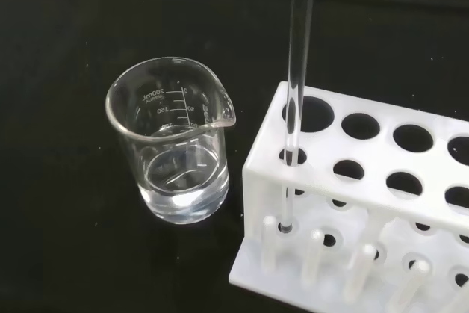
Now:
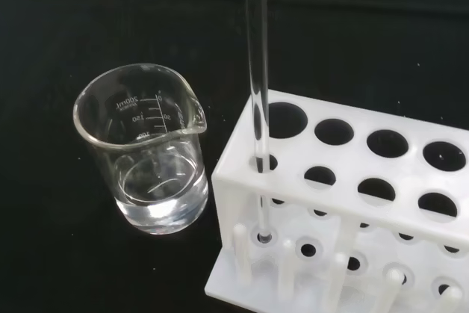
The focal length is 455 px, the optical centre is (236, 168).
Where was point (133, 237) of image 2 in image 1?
[156, 226]
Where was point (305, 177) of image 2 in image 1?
[334, 170]
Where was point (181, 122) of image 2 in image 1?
[206, 114]
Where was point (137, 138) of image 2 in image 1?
[161, 129]
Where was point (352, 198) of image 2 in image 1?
[383, 192]
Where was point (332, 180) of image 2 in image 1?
[360, 174]
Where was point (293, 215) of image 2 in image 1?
[312, 206]
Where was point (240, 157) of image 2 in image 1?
[270, 150]
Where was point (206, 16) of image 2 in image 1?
[221, 6]
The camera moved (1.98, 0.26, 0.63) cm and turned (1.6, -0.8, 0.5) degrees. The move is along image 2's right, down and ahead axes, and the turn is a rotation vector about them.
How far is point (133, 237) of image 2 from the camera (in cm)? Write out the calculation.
Match in image 1: (156, 226)
Lens distortion: small
Corrected for the turn = (156, 226) rotated by (-1.6, 0.8, -0.5) degrees = (163, 239)
Shift in x = 163 − 133 = 30 px
Pixels from centre = 163 − 236 = -73 px
Depth = (focal length × move right − pixels from centre × move ahead) / shift = (455 × 1.98 − (-73) × 0.63) / 30 = (900.9 − (-45.99)) / 30 = 946.89 / 30 = 31.6 cm
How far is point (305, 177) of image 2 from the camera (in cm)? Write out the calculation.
Match in image 1: (334, 170)
Lens distortion: small
Corrected for the turn = (334, 170) rotated by (-1.6, 0.8, -0.5) degrees = (341, 182)
Shift in x = 341 − 305 = 36 px
Pixels from centre = 341 − 236 = 105 px
Depth = (focal length × move right − pixels from centre × move ahead) / shift = (455 × 1.98 − 105 × 0.63) / 36 = (900.9 − 66.15) / 36 = 834.75 / 36 = 23.2 cm
